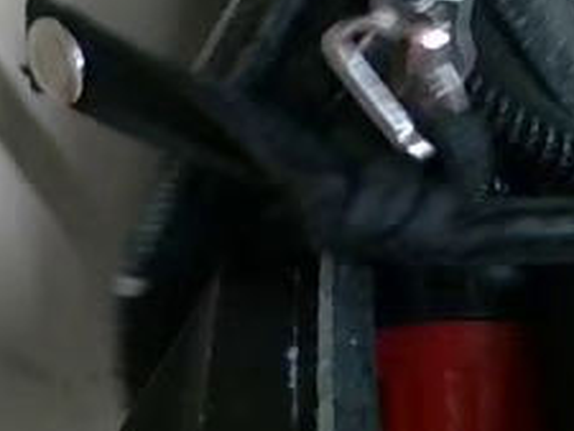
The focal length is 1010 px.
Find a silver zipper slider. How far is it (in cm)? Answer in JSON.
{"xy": [419, 26], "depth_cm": 7.5}
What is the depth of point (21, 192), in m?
0.101
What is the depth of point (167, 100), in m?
0.077
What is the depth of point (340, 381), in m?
0.066
